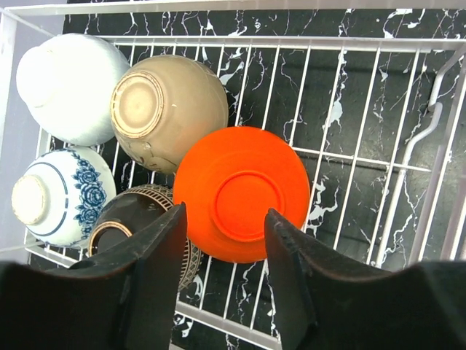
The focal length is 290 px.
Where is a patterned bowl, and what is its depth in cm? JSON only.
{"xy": [60, 196], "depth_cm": 27.2}
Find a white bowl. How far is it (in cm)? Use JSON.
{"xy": [68, 76], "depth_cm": 25.8}
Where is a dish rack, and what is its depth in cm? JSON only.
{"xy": [415, 47], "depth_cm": 20.2}
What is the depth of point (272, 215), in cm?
12.8
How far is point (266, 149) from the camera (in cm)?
19.9
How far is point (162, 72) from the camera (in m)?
0.219
